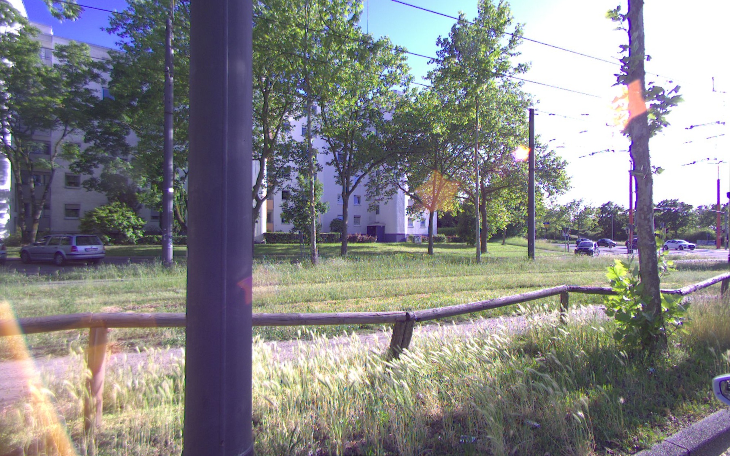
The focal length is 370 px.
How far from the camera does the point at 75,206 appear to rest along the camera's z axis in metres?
38.6

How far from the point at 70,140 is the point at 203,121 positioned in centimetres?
4325

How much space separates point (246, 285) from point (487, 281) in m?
6.71

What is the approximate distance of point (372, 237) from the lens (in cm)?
4844

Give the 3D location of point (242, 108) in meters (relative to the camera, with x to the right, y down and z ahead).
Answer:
(-0.67, -0.63, 2.00)

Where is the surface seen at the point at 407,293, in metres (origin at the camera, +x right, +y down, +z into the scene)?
(0.90, 1.38, 8.63)

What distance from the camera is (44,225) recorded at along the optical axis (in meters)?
33.7

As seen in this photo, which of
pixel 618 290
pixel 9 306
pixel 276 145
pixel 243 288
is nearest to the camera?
pixel 618 290

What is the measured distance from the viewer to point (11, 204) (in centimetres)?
3127

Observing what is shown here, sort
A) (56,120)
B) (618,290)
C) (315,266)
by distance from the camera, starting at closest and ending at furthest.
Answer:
(618,290) → (315,266) → (56,120)

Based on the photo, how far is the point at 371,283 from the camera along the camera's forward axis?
9.57 m

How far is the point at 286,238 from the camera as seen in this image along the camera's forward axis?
41836mm

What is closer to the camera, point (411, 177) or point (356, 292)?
point (356, 292)

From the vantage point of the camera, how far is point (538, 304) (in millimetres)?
7528

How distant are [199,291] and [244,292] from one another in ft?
4.66

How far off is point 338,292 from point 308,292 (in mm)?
673

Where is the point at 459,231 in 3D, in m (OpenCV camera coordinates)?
(11.92, 0.05, 48.63)

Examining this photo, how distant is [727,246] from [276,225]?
134 ft

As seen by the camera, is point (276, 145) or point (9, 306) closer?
point (9, 306)

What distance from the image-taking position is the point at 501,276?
36.8 feet

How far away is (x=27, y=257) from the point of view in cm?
1825

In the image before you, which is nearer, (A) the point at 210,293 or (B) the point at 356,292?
(A) the point at 210,293

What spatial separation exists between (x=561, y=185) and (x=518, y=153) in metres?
6.20
